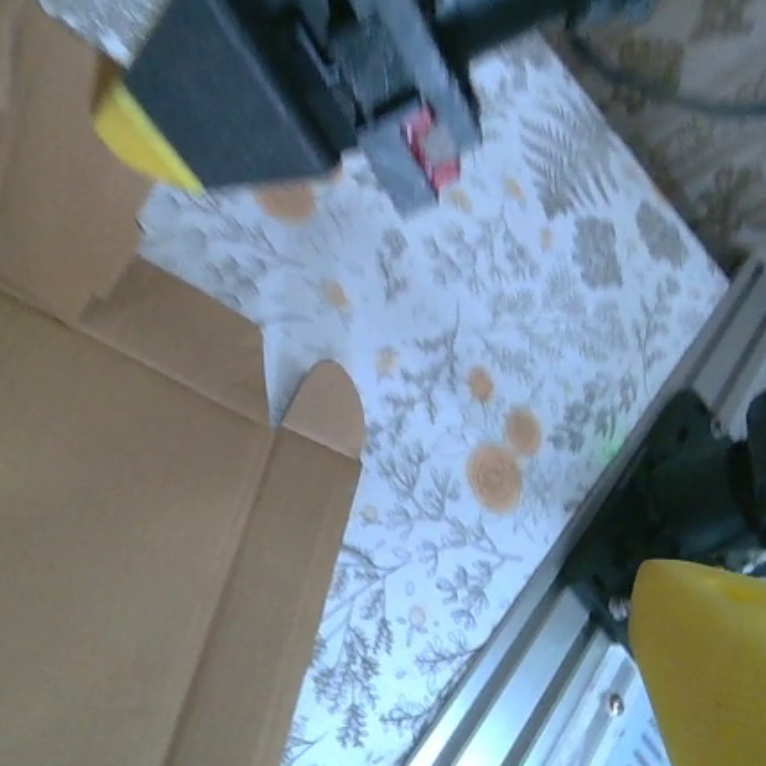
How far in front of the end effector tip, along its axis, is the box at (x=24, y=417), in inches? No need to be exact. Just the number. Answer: 7
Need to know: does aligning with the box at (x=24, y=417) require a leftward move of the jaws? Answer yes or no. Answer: yes
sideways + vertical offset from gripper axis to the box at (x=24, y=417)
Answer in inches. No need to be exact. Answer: left 4; down 3
